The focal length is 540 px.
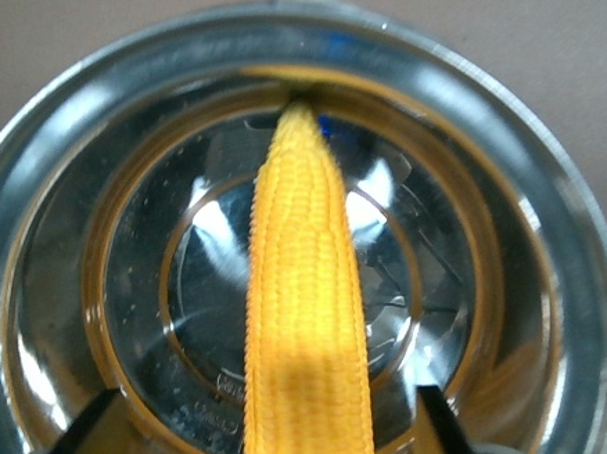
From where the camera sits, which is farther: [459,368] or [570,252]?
[459,368]

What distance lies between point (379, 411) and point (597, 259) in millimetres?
132

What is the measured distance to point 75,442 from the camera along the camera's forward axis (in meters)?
0.123

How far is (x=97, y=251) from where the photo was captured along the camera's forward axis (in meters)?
0.237

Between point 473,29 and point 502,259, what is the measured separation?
5.64 inches

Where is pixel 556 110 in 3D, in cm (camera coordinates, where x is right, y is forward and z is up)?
(14.1, 29.3, 6.5)

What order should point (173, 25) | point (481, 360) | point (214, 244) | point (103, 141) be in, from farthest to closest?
point (214, 244) > point (481, 360) > point (103, 141) > point (173, 25)

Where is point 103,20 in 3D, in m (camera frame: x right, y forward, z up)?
(-0.115, 0.302, 0.119)

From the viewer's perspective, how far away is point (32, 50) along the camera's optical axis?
1.005ft

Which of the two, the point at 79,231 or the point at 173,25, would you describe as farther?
the point at 79,231

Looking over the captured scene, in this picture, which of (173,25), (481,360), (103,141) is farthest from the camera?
(481,360)

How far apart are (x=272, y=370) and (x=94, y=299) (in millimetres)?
110

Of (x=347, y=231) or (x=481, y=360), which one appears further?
(x=481, y=360)

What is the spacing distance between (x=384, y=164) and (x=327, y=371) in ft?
0.342

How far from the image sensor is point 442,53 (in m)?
0.176

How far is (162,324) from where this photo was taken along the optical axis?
270 mm

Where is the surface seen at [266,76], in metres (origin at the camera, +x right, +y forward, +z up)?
(-0.013, 0.191, 0.054)

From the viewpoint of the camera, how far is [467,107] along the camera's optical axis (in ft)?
0.589

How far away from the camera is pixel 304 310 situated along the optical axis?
0.571 ft

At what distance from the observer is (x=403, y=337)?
263mm

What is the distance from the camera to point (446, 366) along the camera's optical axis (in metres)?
0.245

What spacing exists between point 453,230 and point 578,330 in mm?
68

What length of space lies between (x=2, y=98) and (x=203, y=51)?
19.4 centimetres
